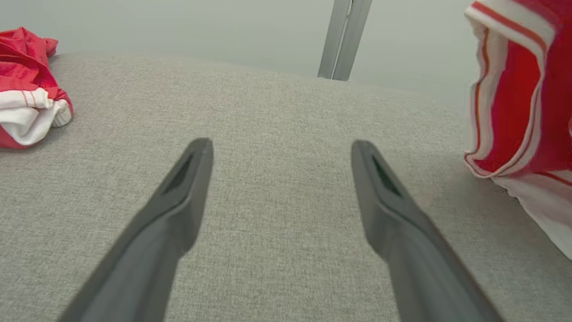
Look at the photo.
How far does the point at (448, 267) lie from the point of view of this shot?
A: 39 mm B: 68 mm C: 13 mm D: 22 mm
B
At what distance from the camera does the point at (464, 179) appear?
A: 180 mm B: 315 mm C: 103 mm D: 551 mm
B
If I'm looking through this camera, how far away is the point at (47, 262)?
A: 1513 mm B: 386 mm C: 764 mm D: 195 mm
D
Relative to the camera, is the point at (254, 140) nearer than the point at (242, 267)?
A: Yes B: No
B
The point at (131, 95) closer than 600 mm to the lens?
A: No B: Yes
B
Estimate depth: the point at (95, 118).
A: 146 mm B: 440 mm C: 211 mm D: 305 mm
D
